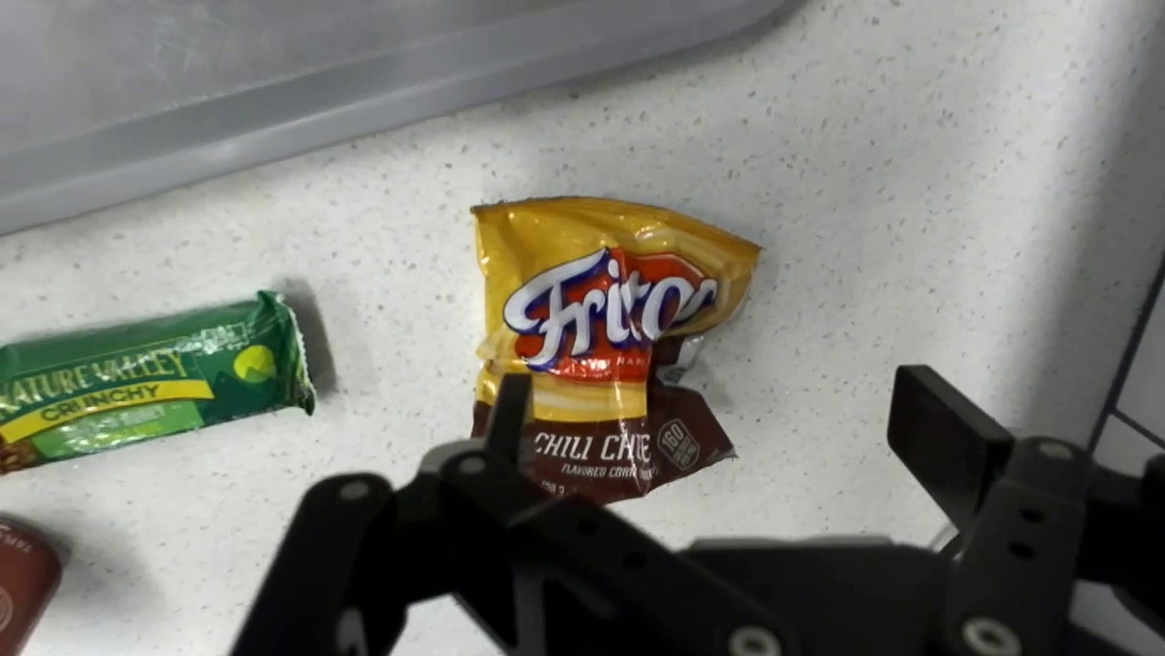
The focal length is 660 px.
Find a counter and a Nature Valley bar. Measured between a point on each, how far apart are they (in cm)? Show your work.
Counter: at (866, 228), depth ≈ 28.9 cm
Nature Valley bar: at (155, 378), depth ≈ 22.9 cm
Difference in the image plane ≈ 27.7 cm
Depth difference = 28.9 − 22.9 = 6.0 cm
Total distance = √(difference in the image plane² + depth difference²) = √(27.7² + 6.0²) = 28.3 cm
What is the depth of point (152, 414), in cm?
23.5
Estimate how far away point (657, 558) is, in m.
0.08
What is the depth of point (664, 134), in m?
0.25
